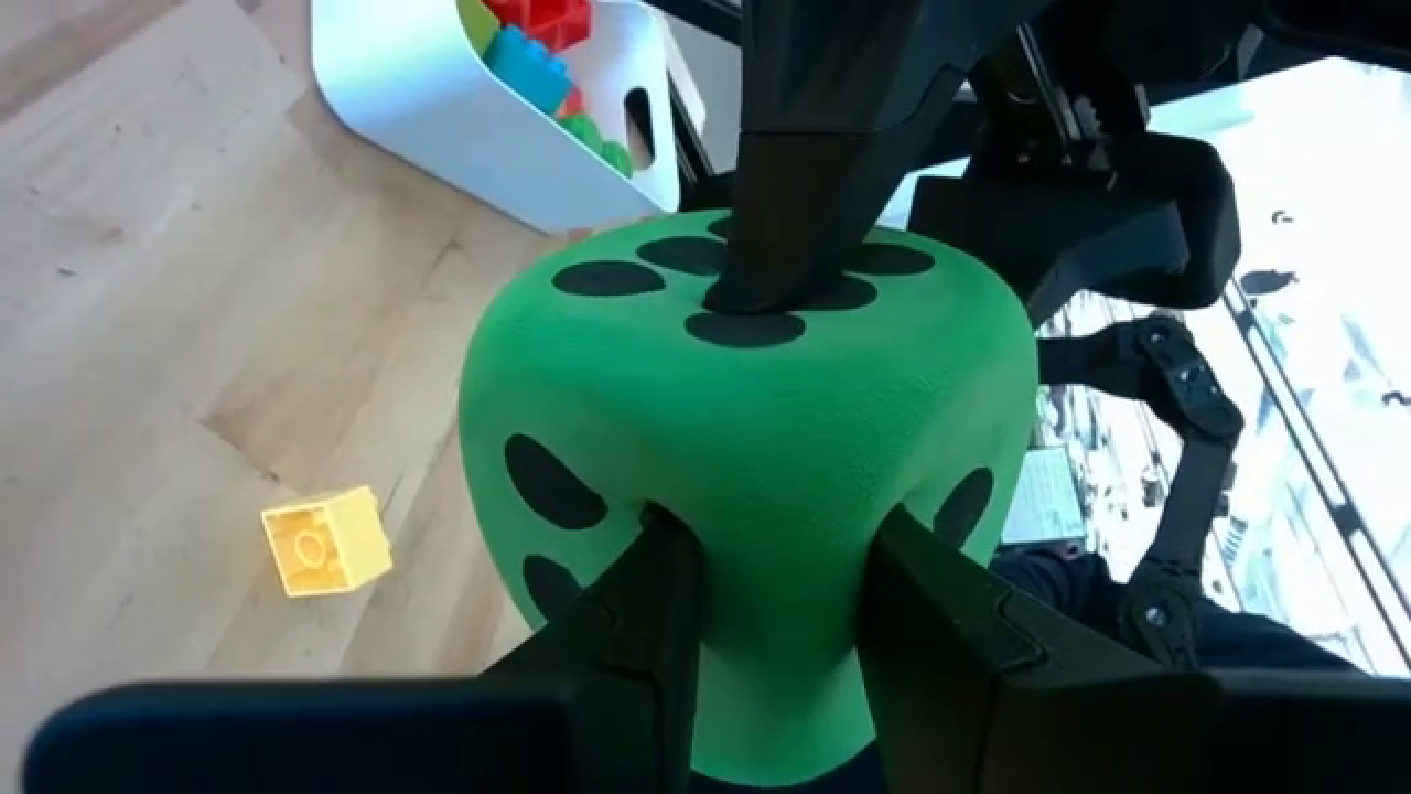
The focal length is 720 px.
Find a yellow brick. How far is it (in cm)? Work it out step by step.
Pixel: (331, 548)
Edge pixels: (316, 500), (342, 591)
Size in pixels = √((342 - 316)² + (591 - 500)²) = 95 px
Physical size ≈ 3.3 cm
Distance = focal length × physical size / size in pixels = 720 × 3.3 / 95 = 25.0 cm
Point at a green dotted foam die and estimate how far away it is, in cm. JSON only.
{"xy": [781, 422], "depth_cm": 8.8}
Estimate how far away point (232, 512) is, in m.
0.244
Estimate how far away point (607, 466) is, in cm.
9.8
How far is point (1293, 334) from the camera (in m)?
2.719
